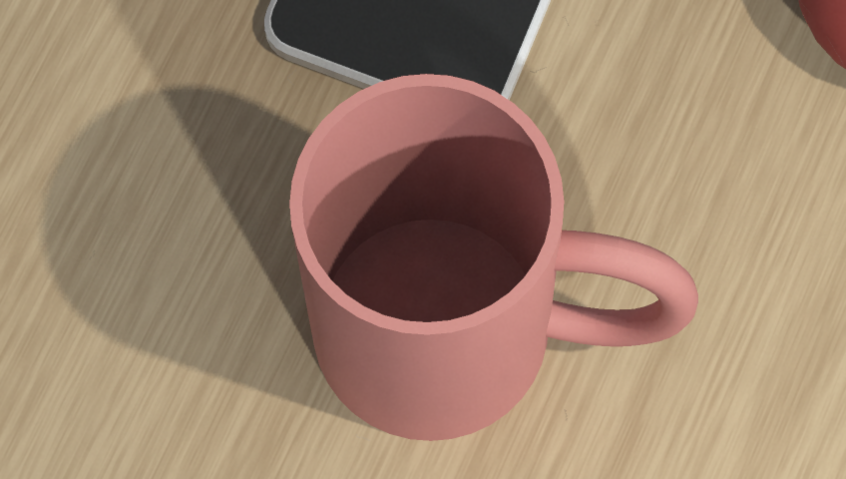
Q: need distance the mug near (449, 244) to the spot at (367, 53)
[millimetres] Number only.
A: 60
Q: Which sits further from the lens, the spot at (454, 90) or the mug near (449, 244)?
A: mug near (449, 244)
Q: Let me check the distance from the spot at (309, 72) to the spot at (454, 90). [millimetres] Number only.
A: 125
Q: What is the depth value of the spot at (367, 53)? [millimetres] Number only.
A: 753
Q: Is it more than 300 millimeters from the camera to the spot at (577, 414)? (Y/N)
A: Y
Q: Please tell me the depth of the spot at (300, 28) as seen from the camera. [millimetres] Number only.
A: 756
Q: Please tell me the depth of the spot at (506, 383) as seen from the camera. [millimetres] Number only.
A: 696
